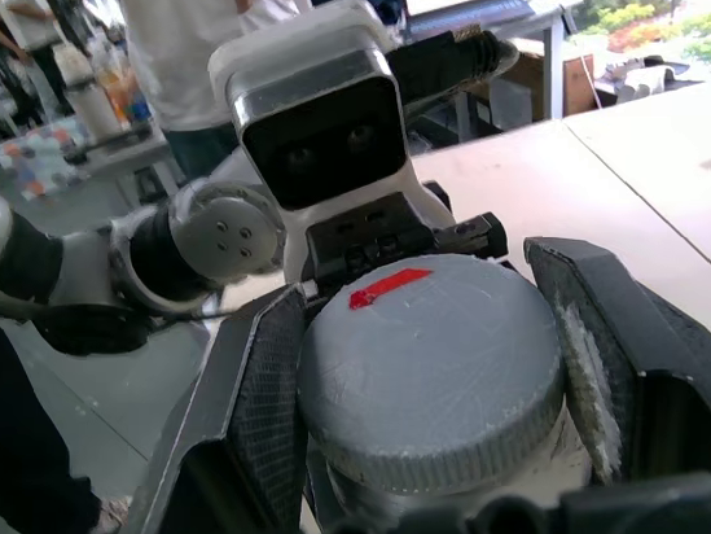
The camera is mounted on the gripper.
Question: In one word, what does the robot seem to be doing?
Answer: Gripping

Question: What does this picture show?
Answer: A black two-fingered gripper is around a round grey lid with a ridged edge, with a robot arm, a pale tabletop and people behind it.

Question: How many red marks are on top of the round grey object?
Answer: One red mark

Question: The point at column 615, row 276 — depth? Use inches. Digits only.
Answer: 2.8

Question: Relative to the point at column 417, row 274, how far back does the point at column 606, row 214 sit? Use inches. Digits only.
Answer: 14.3

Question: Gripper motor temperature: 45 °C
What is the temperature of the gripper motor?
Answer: The gripper motor is at 45 °C.

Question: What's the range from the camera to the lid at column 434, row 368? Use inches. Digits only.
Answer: 3.4

